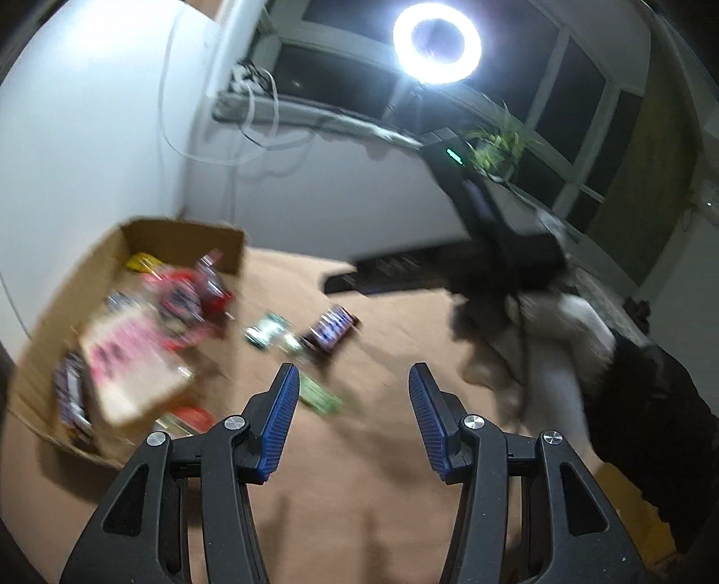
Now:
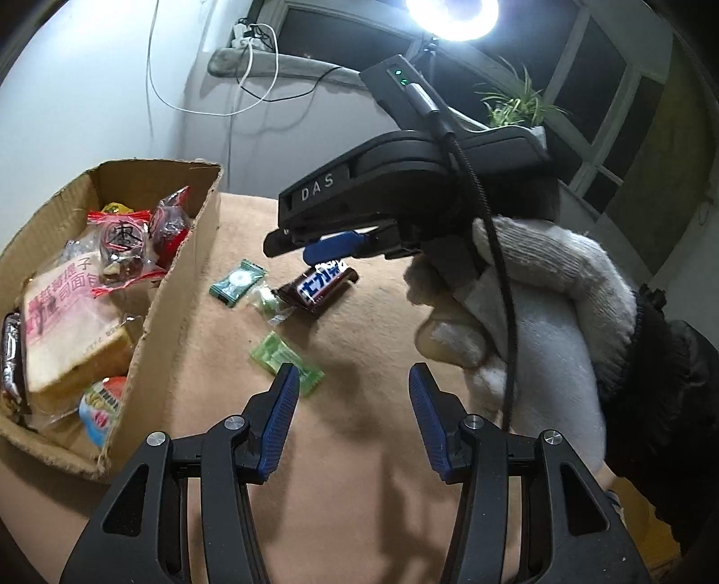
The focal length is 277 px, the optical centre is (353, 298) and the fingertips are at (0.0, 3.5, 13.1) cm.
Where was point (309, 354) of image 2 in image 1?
[328, 386]
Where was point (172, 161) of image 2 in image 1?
[202, 225]
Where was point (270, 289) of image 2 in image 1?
[293, 336]
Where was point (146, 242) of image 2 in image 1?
[196, 301]
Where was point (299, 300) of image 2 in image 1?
[318, 344]
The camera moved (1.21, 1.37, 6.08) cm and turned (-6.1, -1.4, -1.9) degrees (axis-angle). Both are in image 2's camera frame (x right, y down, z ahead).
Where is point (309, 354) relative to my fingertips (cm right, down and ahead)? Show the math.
Match in image 1: (328, 386)
Lens distortion: small
Without the rotation = (328, 386) rotated by (6.1, 1.4, 1.9) degrees = (333, 354)
Disparity in x = 333 - 309 = 24 px
Pixels from centre = 333 - 353 = -20 px
Depth = (focal length * move right - pixels from centre * move ahead) / disparity = (277 * 1.21 - (-20) * 6.08) / 24 = (335.17 - (-121.6)) / 24 = 456.77 / 24 = 19.0 cm
Right of the camera = (x - centre x) * depth / focal length = (309 - 353) * 19.0 / 277 = -3.0 cm
Down from the camera = (y - centre y) * depth / focal length = (354 - 298) * 19.0 / 277 = 3.8 cm
From the fingertips = (right, down, depth) - fingertips = (-3.0, 3.8, 19.0) - (0.0, 3.5, 13.1) = (-3.0, 0.3, 5.9) cm
Would the fingertips close on that exact spot? no
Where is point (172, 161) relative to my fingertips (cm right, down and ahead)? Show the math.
Match in image 1: (202, 225)
Lens distortion: too large to triangulate
Estimated depth ~ 20.0 cm
Right of the camera ~ -17.5 cm
Down from the camera ~ -13.2 cm
From the fingertips = (right, down, depth) - fingertips = (-17.5, -13.2, 20.0) - (0.0, 3.5, 13.1) = (-17.5, -16.7, 6.9) cm
Would the fingertips close on that exact spot? no
